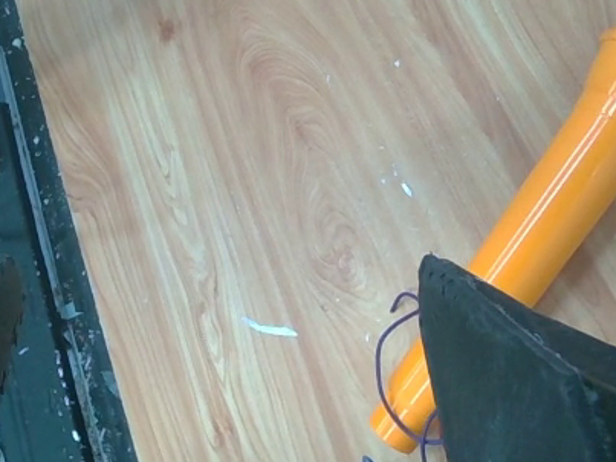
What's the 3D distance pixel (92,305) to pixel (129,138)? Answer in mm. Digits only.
113

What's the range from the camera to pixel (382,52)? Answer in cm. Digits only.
36.5

